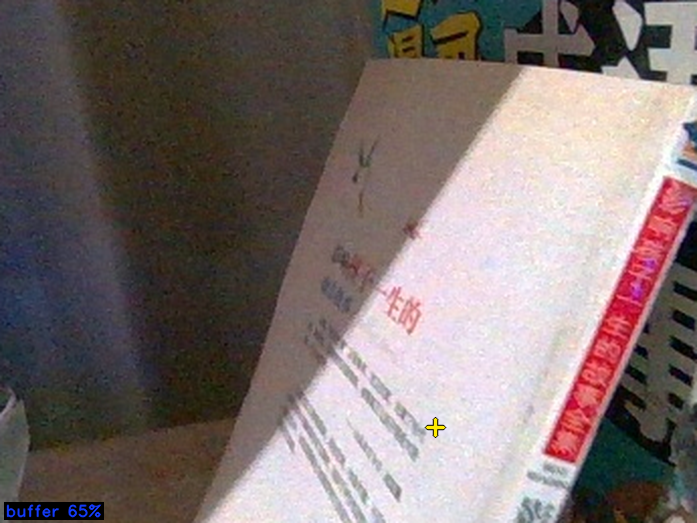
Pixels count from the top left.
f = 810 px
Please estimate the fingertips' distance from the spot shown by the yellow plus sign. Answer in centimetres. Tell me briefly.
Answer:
Approximately 6.0 centimeters.
